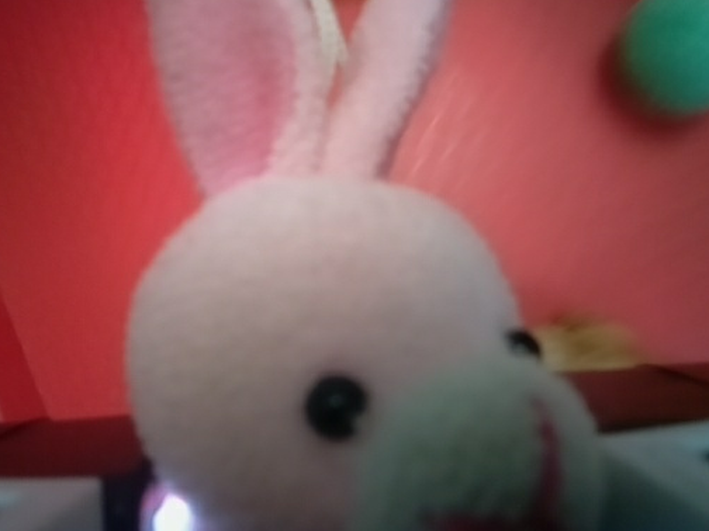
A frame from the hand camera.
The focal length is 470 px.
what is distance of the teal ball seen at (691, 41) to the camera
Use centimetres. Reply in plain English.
The teal ball seen at (691, 41) sits 12.4 centimetres from the camera.

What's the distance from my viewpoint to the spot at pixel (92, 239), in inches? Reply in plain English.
The spot at pixel (92, 239) sits 6.7 inches from the camera.

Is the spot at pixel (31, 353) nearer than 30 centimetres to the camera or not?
yes

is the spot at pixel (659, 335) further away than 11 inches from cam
no

